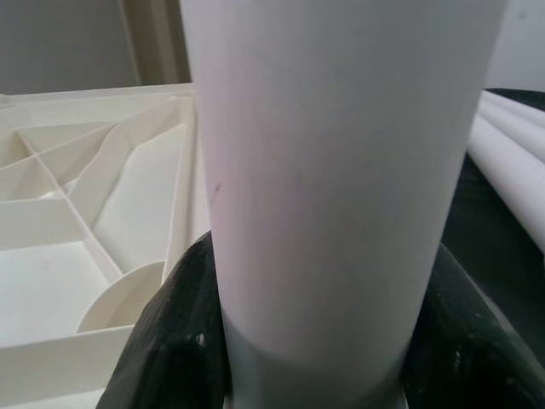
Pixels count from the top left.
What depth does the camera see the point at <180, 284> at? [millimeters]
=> 62 millimeters.
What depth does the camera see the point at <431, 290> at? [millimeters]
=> 58 millimeters.
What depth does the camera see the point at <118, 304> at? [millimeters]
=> 136 millimeters.
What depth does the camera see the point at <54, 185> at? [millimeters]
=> 260 millimeters.
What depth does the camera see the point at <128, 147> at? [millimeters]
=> 317 millimeters.
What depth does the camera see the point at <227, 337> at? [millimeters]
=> 63 millimeters.
